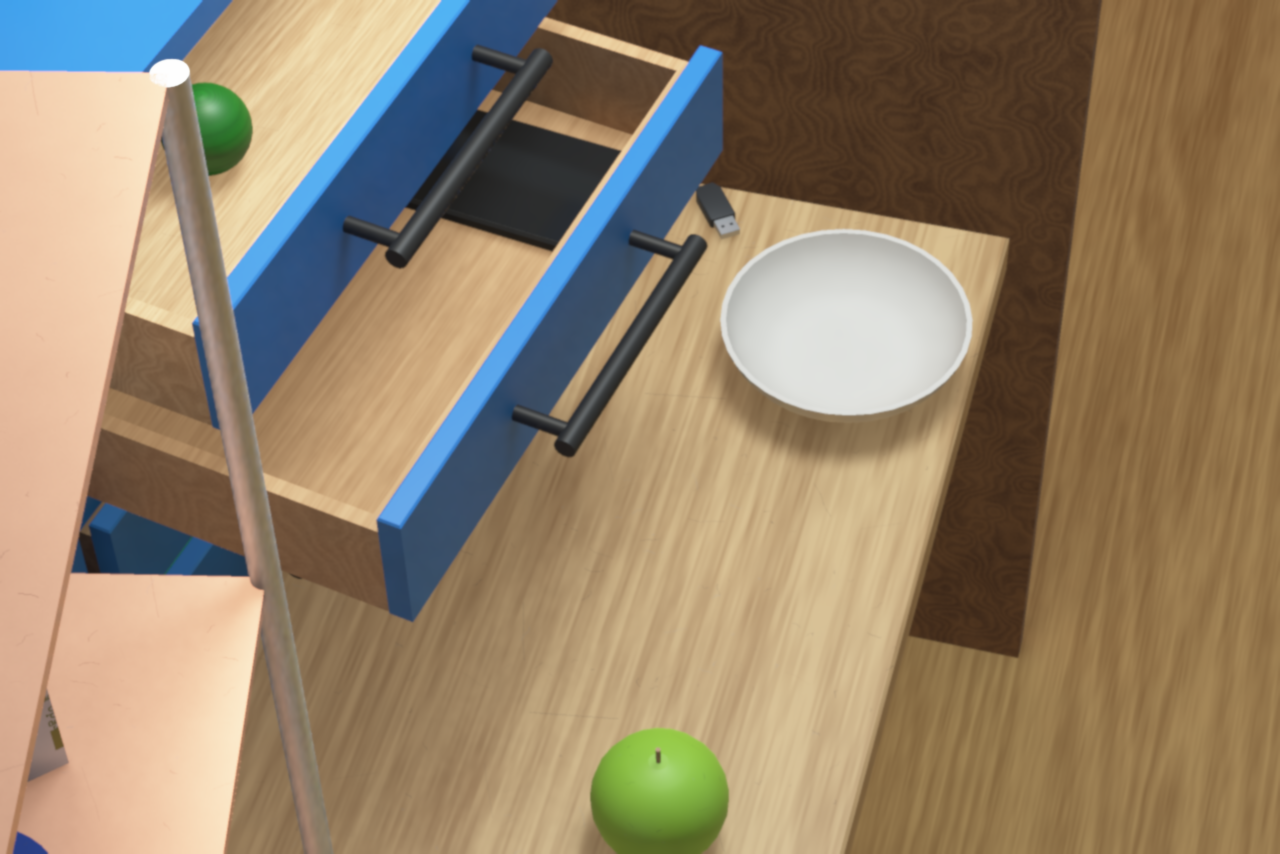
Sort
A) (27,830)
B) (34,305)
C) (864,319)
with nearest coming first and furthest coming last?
(34,305)
(27,830)
(864,319)

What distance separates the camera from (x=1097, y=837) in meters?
2.427

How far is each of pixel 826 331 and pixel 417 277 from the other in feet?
1.046

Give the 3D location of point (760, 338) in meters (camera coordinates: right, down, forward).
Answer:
(0.068, -0.050, 1.705)

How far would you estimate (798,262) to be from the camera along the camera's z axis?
172.5 centimetres

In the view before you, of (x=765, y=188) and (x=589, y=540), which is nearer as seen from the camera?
(x=589, y=540)

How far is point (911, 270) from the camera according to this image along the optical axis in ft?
5.635

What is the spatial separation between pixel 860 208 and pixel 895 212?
26 mm

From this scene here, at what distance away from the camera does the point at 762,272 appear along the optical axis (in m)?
1.715

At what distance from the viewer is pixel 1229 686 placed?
8.267ft

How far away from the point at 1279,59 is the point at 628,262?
1705mm

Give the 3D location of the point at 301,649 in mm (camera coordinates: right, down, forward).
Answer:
(-177, 116, 1584)

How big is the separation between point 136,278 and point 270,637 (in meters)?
0.193

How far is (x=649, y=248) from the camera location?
4.733 ft

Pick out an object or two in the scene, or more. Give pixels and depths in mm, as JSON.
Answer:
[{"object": "bowl", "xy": [846, 325], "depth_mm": 1718}]

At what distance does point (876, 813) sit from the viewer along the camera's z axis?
2447mm

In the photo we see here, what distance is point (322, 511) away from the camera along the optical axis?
1.316 m

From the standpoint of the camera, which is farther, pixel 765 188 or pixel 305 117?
pixel 765 188
